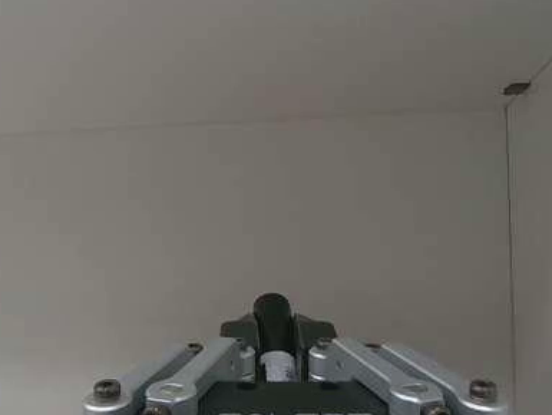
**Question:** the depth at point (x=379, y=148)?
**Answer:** It's roughly 13.7 inches from the lens.

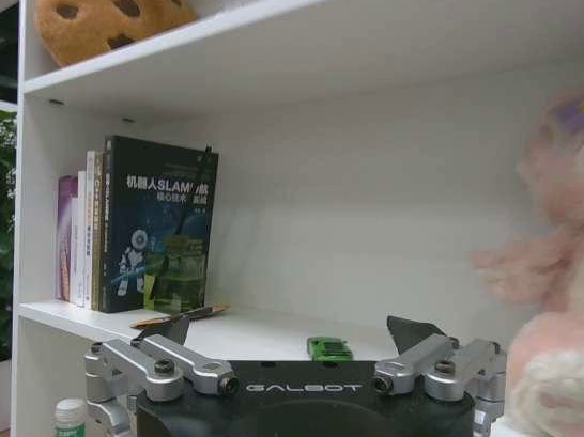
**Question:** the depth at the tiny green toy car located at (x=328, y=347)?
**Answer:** It's roughly 15.7 inches from the lens.

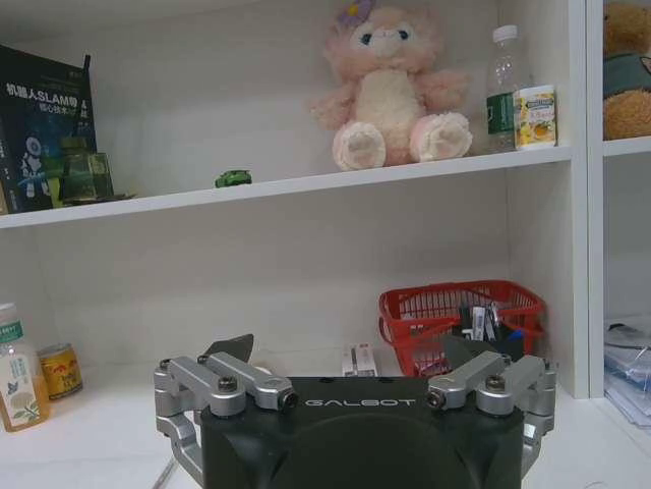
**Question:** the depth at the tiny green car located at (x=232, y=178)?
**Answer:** It's roughly 23.0 inches from the lens.

